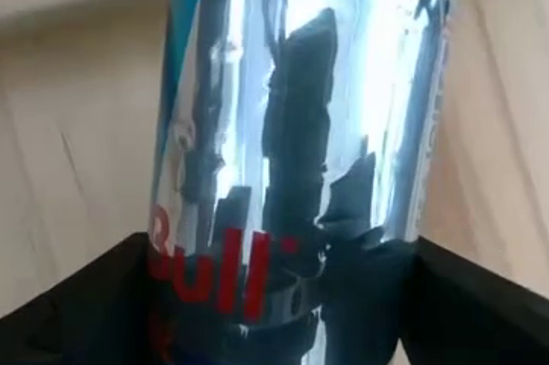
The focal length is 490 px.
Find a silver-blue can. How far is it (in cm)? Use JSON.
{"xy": [311, 8], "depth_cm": 7.5}
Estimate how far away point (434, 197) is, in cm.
17.0
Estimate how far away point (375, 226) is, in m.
0.081
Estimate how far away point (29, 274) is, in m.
0.162
